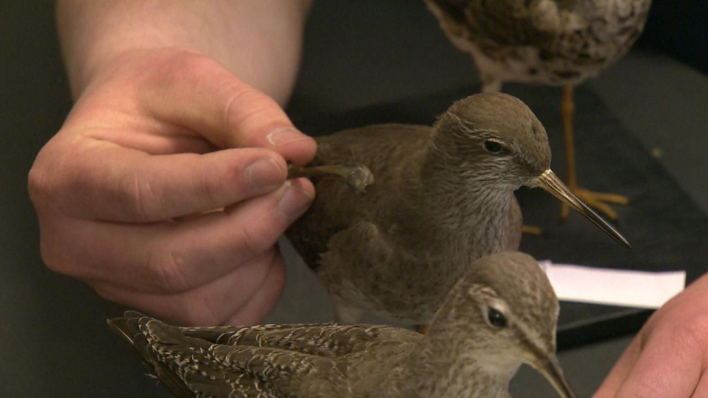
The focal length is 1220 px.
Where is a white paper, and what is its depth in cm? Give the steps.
Location: (614, 285)
Endpoints: (548, 278), (682, 289)
Size in pixels = √((682 - 548)² + (289 - 278)²) = 134 px
Physical size ≈ 5.5 cm
Depth = focal length · physical size / size in pixels = 1220 · 5.5 / 134 = 50.1 cm
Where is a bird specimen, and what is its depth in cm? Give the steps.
Location: (422, 206)
Endpoints: (308, 266), (543, 135)
Size in pixels = √((543 - 308)² + (266 - 135)²) = 269 px
Physical size ≈ 8.9 cm
Depth = focal length · physical size / size in pixels = 1220 · 8.9 / 269 = 40.4 cm
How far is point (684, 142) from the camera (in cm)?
57.3
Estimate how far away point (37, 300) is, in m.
0.418
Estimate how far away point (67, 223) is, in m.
0.401
